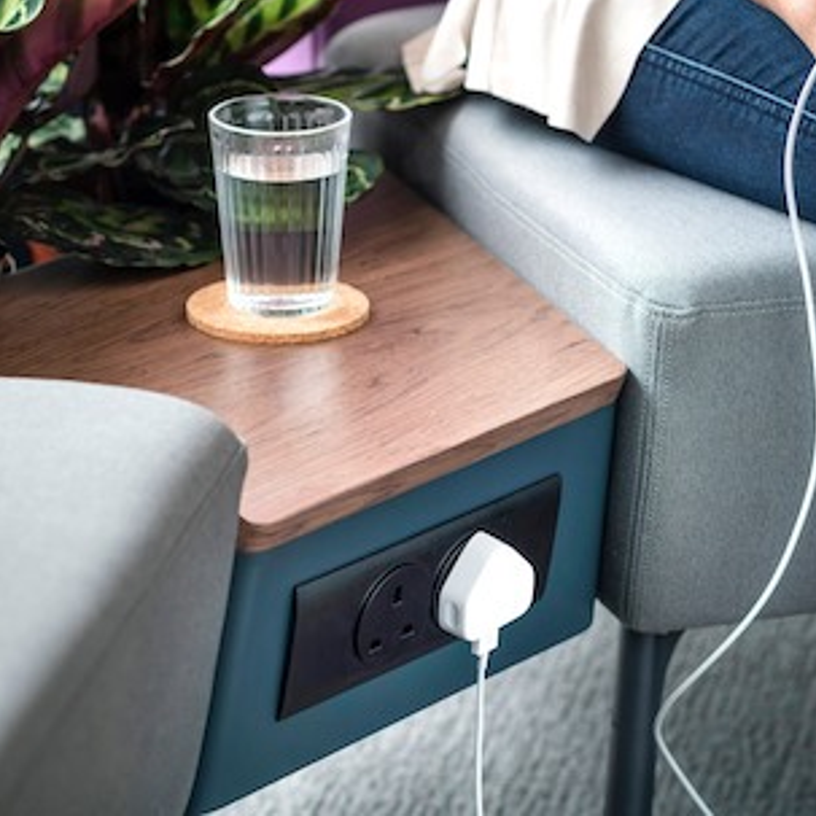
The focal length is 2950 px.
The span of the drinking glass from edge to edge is 0.2 feet.
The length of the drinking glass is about 0.4 feet.
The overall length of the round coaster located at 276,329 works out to 0.3 feet.
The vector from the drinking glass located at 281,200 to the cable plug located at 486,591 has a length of 0.8 feet.
